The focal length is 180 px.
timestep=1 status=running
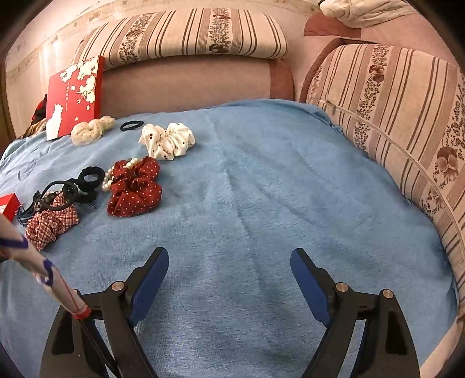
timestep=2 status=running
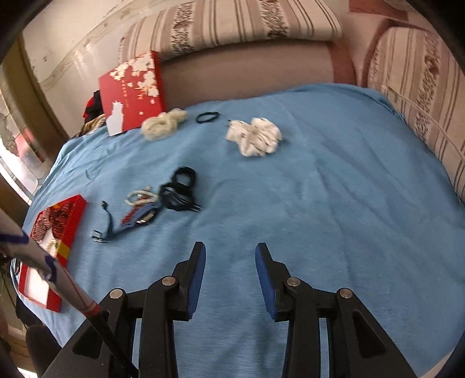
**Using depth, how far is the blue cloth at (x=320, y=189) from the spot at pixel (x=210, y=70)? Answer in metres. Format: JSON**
{"answer_m": 0.479}

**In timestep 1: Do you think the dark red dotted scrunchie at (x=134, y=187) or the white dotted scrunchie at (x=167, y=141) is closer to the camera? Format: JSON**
{"answer": "dark red dotted scrunchie"}

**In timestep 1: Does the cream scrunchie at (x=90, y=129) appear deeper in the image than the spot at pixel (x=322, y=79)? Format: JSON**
{"answer": false}

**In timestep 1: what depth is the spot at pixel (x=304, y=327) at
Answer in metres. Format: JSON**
{"answer_m": 0.102}

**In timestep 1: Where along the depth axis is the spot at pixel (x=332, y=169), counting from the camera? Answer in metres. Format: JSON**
{"answer_m": 0.251}

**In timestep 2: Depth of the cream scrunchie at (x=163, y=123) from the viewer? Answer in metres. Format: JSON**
{"answer_m": 0.394}

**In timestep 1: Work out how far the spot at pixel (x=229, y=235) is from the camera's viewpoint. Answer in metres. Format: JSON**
{"answer_m": 0.165}

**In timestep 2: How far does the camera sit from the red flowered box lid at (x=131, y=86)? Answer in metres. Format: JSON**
{"answer_m": 0.401}

